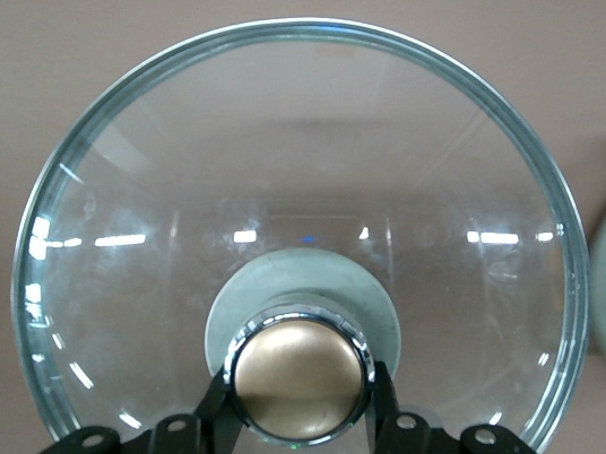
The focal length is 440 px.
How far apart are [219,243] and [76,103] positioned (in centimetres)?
24.0

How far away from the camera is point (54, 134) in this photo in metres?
0.397

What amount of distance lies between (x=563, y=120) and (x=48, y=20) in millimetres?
454

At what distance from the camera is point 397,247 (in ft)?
0.818

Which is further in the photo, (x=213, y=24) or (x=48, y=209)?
(x=213, y=24)

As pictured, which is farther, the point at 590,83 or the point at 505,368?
the point at 590,83

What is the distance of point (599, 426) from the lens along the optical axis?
43.8cm

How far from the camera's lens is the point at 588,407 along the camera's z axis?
434mm

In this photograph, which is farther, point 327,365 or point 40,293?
point 40,293

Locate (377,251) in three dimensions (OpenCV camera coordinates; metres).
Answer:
(0.043, 0.014, 0.253)

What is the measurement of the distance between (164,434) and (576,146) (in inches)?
16.01

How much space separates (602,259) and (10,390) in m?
0.575

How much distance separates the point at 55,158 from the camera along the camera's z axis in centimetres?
17.8

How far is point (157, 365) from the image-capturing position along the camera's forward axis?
21.6 cm

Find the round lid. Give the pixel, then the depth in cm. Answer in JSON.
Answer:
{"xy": [304, 226], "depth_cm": 26.1}

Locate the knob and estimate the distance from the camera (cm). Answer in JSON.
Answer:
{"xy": [300, 382], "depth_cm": 13.3}

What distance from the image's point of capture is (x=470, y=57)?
0.367m

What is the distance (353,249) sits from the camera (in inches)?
10.45

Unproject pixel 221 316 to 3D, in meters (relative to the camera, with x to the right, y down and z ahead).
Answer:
(-0.029, 0.032, 0.159)
